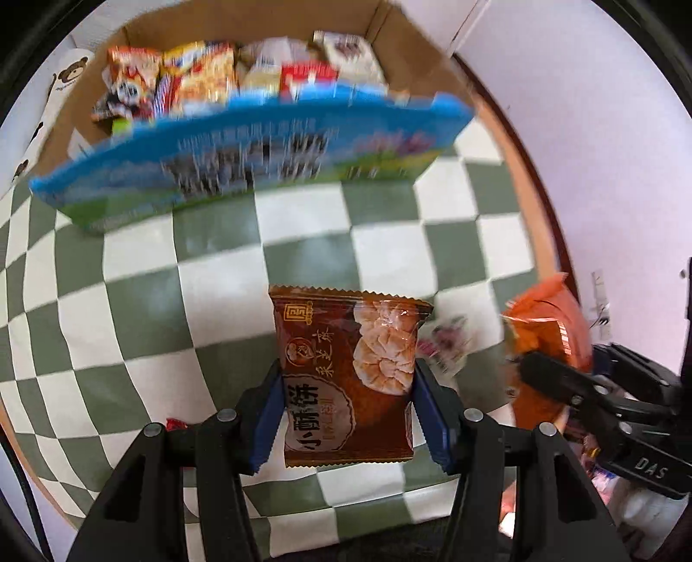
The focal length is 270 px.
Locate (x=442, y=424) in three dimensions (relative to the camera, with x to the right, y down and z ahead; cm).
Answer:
(3.4, 4.7, 8.3)

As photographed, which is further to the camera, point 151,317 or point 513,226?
point 513,226

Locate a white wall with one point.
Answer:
(584,130)

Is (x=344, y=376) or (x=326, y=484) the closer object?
(x=344, y=376)

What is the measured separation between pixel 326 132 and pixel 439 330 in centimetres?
21.0

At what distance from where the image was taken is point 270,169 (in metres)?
0.17

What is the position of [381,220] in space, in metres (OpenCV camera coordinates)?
(0.032, -0.071, 0.248)

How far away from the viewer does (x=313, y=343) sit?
119mm

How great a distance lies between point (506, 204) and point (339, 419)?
0.33 meters

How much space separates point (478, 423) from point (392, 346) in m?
0.05

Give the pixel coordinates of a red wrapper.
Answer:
(175, 426)

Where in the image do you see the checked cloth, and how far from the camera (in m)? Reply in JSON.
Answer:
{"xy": [143, 303], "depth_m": 0.187}

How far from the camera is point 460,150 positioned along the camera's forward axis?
0.28 m

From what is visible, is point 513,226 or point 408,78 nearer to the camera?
point 408,78

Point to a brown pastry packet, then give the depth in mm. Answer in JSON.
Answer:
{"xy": [346, 372], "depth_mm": 117}

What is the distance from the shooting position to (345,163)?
192 mm

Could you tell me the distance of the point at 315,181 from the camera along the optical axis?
0.22 metres

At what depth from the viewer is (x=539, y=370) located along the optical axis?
0.12 meters

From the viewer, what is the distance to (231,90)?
0.18 meters

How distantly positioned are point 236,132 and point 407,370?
0.15 m

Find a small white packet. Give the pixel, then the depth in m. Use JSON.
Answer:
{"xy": [446, 342], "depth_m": 0.260}

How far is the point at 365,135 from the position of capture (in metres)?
0.16

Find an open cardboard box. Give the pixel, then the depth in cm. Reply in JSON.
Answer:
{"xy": [260, 126], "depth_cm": 12.1}
